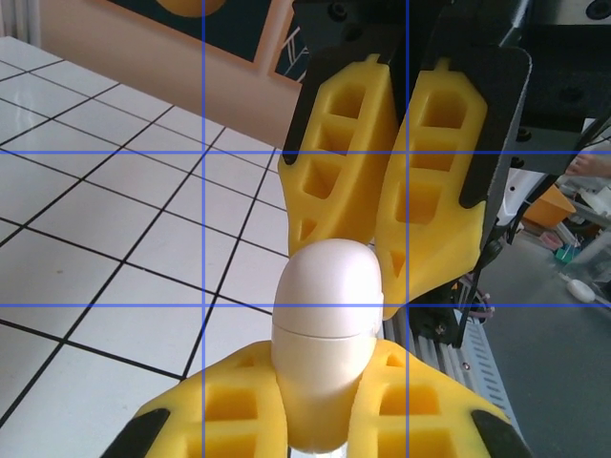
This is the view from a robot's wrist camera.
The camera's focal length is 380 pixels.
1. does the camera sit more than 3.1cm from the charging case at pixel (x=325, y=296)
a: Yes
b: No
a
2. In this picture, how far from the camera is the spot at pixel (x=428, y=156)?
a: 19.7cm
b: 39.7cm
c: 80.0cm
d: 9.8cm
d
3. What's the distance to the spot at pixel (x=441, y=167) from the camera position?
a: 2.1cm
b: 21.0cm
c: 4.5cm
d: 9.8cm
d
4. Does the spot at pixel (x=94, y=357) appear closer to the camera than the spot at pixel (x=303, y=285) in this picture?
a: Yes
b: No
b
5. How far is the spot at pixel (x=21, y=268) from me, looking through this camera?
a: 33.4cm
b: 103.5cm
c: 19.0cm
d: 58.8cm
a
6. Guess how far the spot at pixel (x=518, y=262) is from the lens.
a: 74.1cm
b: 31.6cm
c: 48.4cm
a
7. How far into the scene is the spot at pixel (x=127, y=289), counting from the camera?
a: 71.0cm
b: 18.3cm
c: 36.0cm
c
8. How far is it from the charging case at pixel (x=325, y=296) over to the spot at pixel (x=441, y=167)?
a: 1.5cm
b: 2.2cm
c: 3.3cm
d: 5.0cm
d
